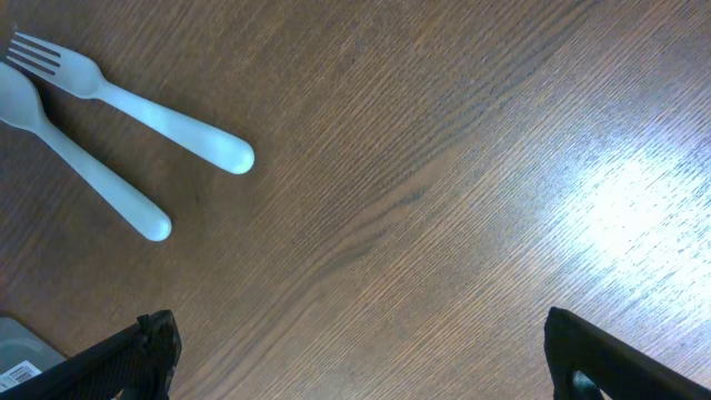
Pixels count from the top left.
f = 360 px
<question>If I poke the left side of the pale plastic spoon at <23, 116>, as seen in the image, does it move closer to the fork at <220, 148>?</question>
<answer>yes</answer>
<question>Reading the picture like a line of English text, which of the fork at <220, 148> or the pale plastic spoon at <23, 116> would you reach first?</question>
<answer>the pale plastic spoon</answer>
